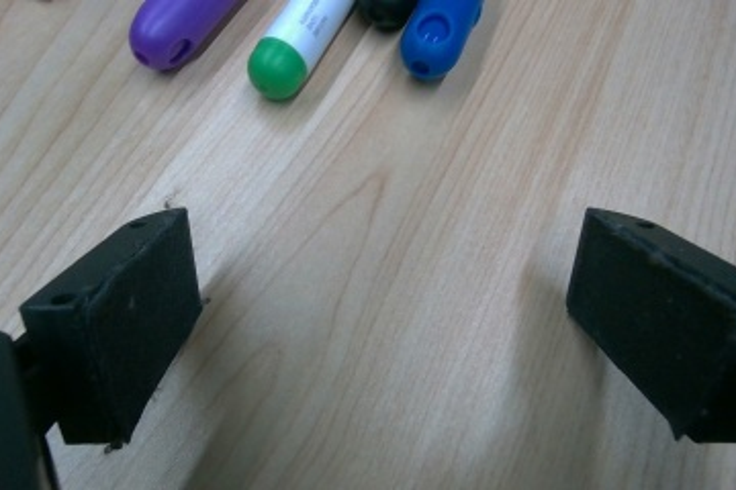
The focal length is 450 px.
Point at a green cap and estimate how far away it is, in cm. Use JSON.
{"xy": [277, 66], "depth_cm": 11.1}
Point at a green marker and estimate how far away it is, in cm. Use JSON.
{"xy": [293, 45], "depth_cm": 11.1}
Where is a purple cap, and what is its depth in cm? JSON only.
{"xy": [174, 23], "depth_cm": 11.5}
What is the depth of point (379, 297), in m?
0.100
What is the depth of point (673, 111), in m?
0.122
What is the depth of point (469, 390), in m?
0.092
